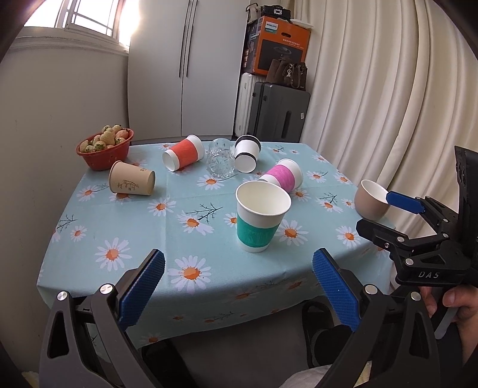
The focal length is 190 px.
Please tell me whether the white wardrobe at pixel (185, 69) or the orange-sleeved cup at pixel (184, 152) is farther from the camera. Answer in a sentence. Of the two, the white wardrobe at pixel (185, 69) and the orange-sleeved cup at pixel (184, 152), the farther is the white wardrobe.
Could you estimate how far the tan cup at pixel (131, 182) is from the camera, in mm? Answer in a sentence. The camera is separated from the tan cup at pixel (131, 182) by 317 mm.
